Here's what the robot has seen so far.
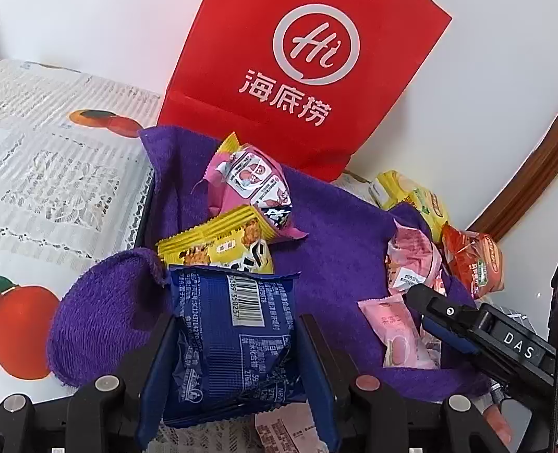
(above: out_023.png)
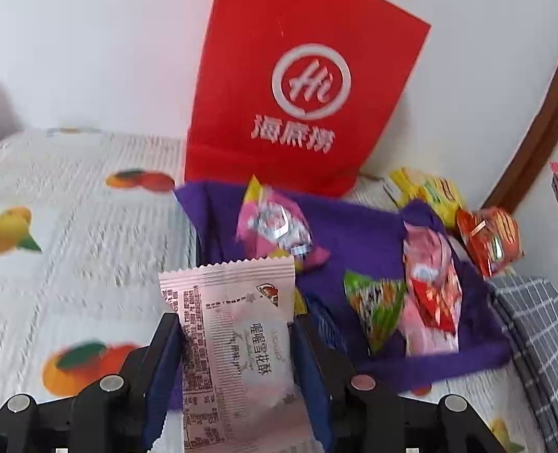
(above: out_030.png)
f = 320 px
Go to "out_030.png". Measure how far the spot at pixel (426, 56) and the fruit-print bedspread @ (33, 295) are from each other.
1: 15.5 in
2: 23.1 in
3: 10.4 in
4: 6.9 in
2
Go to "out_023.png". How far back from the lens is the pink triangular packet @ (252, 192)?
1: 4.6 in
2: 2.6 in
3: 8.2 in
3
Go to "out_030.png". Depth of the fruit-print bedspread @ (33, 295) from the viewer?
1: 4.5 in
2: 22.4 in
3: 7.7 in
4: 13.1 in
3
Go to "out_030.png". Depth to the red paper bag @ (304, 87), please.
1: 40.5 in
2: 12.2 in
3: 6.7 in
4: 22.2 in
2
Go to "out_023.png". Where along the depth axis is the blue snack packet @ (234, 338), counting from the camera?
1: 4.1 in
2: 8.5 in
1
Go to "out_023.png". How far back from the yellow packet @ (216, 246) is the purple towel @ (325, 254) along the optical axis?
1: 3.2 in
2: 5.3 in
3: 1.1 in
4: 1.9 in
2
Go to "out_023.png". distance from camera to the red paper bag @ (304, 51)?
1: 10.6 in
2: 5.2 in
1
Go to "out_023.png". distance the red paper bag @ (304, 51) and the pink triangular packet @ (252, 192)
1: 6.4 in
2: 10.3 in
1
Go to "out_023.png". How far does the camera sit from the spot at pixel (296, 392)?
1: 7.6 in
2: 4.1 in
2
